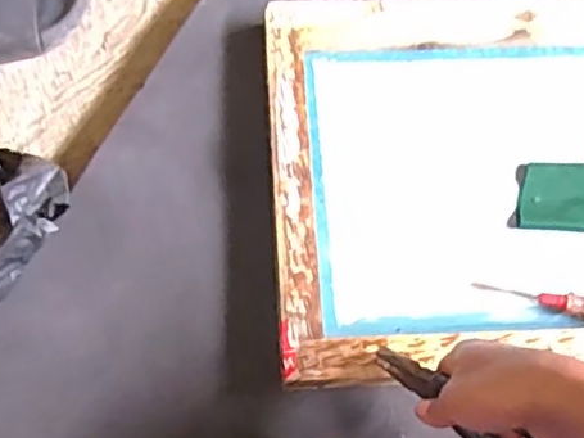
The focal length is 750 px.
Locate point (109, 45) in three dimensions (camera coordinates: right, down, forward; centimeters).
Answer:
(-19.3, -18.3, 79.3)

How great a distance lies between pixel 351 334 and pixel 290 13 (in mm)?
316

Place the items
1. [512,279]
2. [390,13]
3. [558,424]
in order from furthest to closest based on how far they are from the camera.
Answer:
[390,13], [512,279], [558,424]

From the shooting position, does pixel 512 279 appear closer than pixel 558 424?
No

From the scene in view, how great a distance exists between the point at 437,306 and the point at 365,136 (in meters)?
0.18

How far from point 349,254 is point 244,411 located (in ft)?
0.55

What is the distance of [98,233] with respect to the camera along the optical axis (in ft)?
2.23

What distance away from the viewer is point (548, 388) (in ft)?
1.46

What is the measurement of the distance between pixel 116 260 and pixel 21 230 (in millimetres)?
113

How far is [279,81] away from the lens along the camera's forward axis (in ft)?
2.32

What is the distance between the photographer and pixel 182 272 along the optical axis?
2.242 feet

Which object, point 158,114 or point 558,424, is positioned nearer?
point 558,424

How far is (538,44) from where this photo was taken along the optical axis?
30.23 inches

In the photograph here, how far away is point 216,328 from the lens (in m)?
0.67

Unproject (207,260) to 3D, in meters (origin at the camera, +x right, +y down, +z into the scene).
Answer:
(-0.079, 0.038, 0.691)

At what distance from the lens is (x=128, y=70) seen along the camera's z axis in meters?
0.79

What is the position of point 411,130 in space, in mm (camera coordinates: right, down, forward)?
(115, -86, 745)

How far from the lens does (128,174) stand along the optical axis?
700 millimetres

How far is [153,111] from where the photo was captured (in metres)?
0.72

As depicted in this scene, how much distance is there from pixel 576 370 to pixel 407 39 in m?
0.43

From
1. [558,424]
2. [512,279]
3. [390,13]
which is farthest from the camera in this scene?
[390,13]

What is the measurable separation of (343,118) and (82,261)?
282 mm
